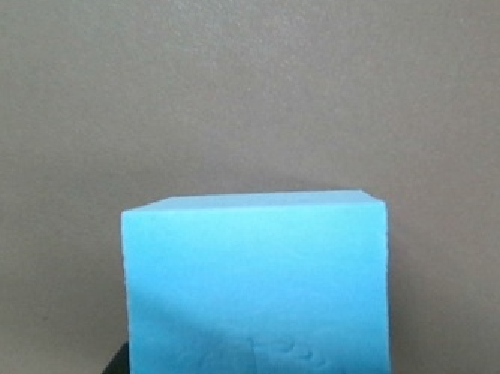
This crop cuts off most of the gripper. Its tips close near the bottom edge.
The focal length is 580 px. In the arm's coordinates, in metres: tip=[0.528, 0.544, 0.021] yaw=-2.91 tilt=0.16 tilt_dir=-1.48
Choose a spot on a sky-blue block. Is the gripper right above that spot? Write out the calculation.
Sky-blue block: pixel (256, 292)
Going straight down, the gripper lands at: (277, 370)
Offset right in the picture ~ -0.003 m
Offset up in the picture ~ 0.027 m
Picture right, in the arm's axes = (cos(yaw), sin(yaw)) = (cos(-2.91), sin(-2.91)) = (-0.973, -0.230)
Picture up, in the arm's axes = (-sin(yaw), cos(yaw)) = (0.230, -0.973)
Move = offset right * picture right + offset up * picture up = -0.003 * (-0.973, -0.230) + 0.027 * (0.230, -0.973) = (0.009, -0.026) m
Goal = tip + move = (0.528, 0.544) + (0.009, -0.026) = (0.537, 0.518) m
Distance to move = sqrt(0.009**2 + (-0.026)**2) = 0.028 m
Lined up (within 0.02 m)? 0.028 >= 0.02, so no
